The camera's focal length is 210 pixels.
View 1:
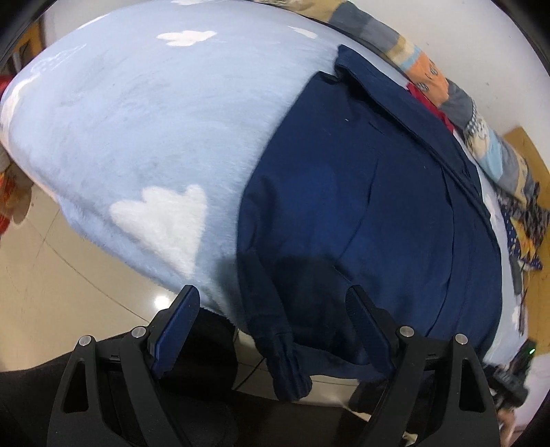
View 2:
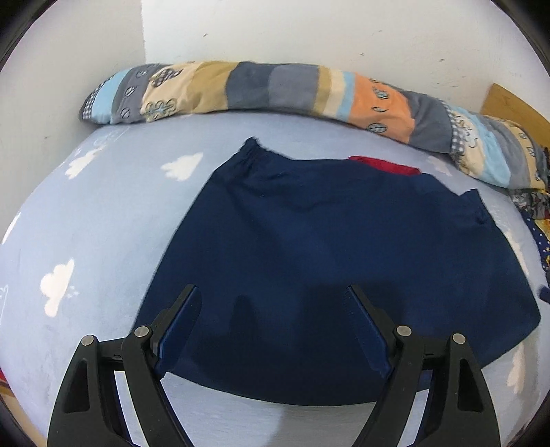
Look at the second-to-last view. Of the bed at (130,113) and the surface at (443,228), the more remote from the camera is the surface at (443,228).
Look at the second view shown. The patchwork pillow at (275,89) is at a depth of 0.422m.
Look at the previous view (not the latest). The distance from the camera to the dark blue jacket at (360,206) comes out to 0.156m.
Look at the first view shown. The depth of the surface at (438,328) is 0.170m.
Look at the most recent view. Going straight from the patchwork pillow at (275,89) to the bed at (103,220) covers 0.449m.
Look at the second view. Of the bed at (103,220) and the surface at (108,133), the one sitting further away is the surface at (108,133).
